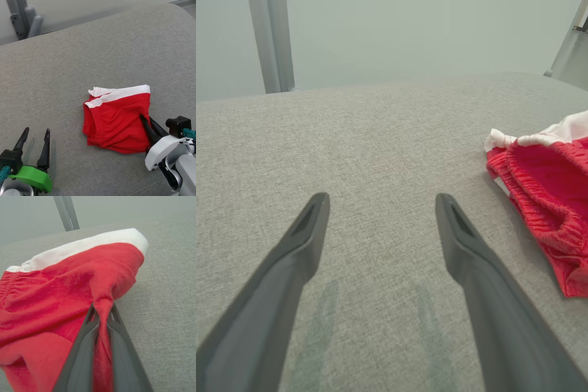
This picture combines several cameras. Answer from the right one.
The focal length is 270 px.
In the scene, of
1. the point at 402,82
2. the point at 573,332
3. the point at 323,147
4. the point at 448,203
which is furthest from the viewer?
the point at 402,82

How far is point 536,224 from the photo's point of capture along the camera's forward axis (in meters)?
0.173

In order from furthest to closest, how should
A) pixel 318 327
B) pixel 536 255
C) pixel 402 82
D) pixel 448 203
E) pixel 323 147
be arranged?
pixel 402 82, pixel 323 147, pixel 536 255, pixel 318 327, pixel 448 203

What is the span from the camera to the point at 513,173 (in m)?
0.198

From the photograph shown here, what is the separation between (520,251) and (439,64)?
727mm

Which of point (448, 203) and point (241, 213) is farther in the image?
point (241, 213)

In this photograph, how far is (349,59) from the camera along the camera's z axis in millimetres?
630

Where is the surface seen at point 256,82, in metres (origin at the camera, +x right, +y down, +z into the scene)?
(-0.298, -0.250, 0.551)

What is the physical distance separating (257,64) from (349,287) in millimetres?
574

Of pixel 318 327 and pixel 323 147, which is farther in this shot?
pixel 323 147

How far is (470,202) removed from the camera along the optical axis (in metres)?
0.195

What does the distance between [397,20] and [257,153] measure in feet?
1.922

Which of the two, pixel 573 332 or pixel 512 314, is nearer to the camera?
pixel 512 314

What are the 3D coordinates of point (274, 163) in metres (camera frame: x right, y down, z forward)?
(-0.090, -0.026, 0.197)

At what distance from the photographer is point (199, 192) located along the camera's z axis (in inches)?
6.53

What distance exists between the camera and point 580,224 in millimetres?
163

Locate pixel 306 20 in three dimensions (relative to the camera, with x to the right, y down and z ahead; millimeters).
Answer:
(-181, -374, 532)

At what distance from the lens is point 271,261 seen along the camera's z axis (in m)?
0.071

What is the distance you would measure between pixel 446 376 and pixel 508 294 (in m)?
0.074

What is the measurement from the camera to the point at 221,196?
0.544ft

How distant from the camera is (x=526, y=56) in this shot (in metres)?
0.896

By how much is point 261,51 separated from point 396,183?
0.516 m

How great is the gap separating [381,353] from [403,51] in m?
0.723
